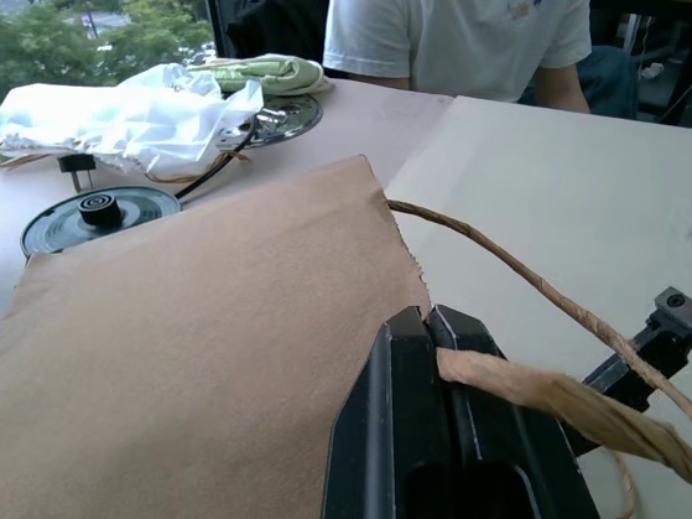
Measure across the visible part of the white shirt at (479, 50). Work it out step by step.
Real span ≈ 45.5 cm
Edge pixels: (326, 50), (589, 50)
Span in pixels = 589 - 326 = 263 px
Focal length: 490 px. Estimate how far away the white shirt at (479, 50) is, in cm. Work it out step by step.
Distance = focal length × real span / span in pixels = 490 × 45.5 / 263 = 84.8 cm
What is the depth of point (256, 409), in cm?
10.4
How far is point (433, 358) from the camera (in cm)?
7.3
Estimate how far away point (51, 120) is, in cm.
46.0
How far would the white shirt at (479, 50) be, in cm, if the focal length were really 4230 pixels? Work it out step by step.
Distance = focal length × real span / span in pixels = 4230 × 45.5 / 263 = 731.8 cm
